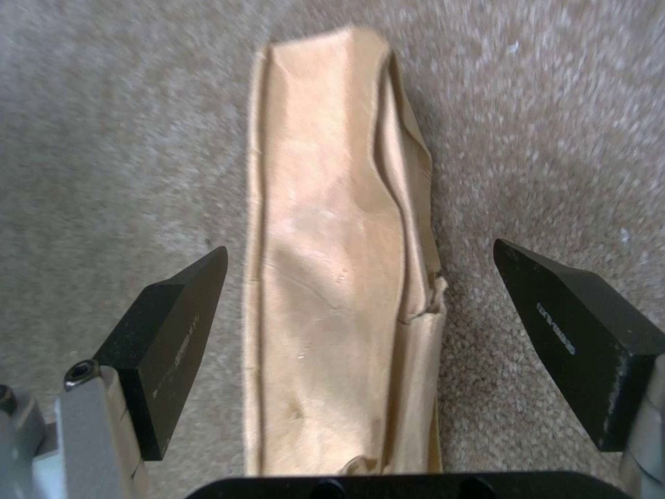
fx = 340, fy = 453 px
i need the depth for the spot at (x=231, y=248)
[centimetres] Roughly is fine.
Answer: ~19 cm
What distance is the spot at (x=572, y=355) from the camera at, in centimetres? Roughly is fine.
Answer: ~9 cm
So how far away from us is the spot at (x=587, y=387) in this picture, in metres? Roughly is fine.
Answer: ~0.08 m
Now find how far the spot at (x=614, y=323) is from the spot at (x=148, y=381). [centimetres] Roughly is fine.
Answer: ~11 cm
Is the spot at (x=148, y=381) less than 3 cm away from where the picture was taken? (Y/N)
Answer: N
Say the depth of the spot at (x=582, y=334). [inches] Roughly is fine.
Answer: ~3 in
